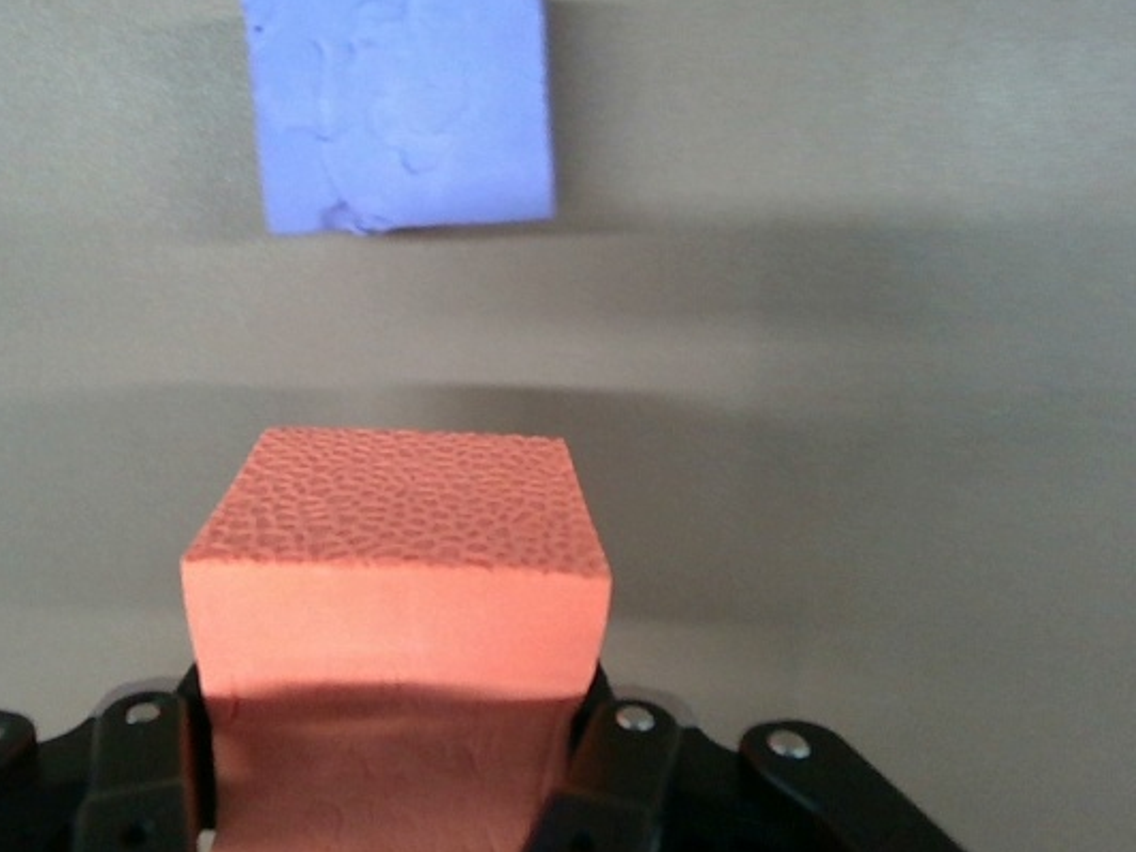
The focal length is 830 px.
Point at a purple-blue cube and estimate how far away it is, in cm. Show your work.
Pixel: (398, 77)
Opposite edges: (254, 91), (547, 70)
Span in the image = √((547 - 254)² + (91 - 70)²) = 294 px
Actual span ≈ 6.0 cm
Distance = focal length · actual span / span in the image = 830 · 6.0 / 294 = 16.9 cm
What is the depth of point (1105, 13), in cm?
21.1
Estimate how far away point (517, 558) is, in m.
0.119
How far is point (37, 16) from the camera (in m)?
0.226
